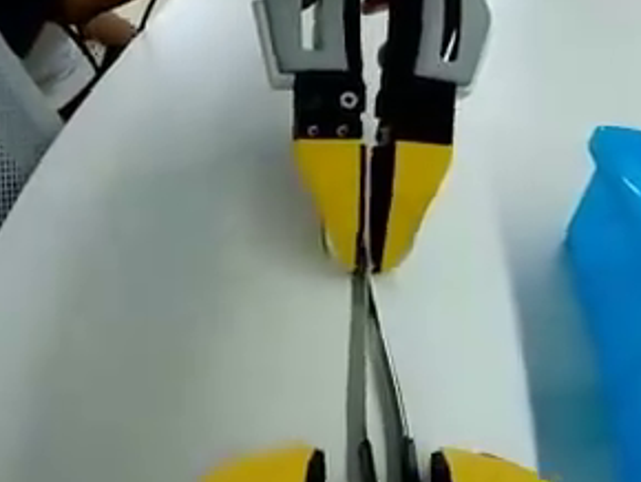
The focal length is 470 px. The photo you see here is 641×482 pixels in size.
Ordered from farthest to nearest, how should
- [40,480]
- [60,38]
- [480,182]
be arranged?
[60,38], [480,182], [40,480]

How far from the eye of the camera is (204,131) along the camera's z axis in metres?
0.23

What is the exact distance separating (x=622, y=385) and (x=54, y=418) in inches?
7.33

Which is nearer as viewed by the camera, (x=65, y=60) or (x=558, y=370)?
(x=558, y=370)

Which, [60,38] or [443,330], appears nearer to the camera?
[443,330]

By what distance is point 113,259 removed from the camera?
17.6 cm

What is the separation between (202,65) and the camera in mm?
279

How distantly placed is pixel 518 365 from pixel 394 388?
4.3cm

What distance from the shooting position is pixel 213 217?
190 millimetres

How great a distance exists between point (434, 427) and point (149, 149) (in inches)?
7.20

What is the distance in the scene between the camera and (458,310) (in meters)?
0.16

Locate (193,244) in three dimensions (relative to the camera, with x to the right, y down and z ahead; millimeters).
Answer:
(-50, 1, 180)

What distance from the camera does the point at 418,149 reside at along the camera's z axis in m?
0.15

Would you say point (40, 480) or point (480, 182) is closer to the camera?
point (40, 480)

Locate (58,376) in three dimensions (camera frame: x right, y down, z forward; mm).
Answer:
(-94, 47, 142)

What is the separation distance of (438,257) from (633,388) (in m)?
0.09

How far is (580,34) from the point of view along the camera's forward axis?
32.9 cm

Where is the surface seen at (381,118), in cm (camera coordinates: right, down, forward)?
(2.0, -4.1, 15.2)

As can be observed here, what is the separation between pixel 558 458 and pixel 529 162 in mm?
144

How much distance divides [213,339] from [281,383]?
0.03 m

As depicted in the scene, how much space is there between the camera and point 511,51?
294 millimetres

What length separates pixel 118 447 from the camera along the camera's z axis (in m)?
0.13

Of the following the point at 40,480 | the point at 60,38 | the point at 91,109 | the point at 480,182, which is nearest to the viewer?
the point at 40,480
